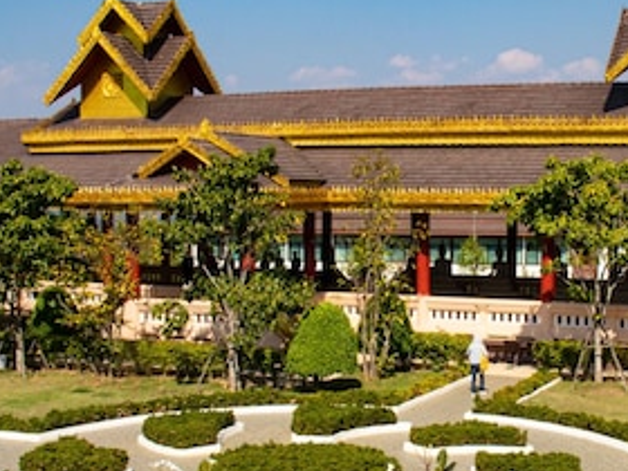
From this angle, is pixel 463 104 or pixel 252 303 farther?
pixel 463 104

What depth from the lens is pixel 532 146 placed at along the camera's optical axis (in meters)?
30.1

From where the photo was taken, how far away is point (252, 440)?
832 inches

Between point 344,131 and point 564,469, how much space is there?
679 inches

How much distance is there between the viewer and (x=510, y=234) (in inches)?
1269

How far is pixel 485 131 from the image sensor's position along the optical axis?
30.7 meters

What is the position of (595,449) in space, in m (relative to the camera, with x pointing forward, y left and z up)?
(19.60, -4.91, -3.75)

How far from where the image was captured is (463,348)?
88.6ft

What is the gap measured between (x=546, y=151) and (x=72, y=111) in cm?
1671

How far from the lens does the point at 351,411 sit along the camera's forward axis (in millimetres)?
21403

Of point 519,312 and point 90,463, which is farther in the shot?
point 519,312

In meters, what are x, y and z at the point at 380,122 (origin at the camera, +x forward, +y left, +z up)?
(31.96, -1.84, 3.13)

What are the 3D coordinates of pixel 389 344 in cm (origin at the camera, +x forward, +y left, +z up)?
(2713, -177, -257)

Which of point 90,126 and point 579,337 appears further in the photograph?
point 90,126

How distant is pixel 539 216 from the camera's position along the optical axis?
24728 millimetres

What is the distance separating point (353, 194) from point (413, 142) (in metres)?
4.32

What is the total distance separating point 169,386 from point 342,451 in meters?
8.95

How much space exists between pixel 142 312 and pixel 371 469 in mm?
14543

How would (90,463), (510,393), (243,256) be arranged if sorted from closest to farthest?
1. (90,463)
2. (510,393)
3. (243,256)

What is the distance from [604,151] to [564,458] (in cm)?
1345

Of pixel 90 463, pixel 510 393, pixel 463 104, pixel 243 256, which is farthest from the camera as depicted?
pixel 463 104

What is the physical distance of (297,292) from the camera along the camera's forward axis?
25.9m

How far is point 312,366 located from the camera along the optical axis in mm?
24751
